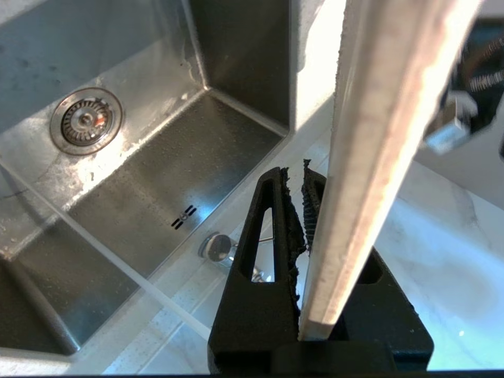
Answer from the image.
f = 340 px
Give your best guess for how wide the drain located at (86, 118) is. Measure in cm.
11.5 centimetres.
From where this photo was taken, how far away is the drain located at (86, 118) (cm)?
52.2 centimetres.
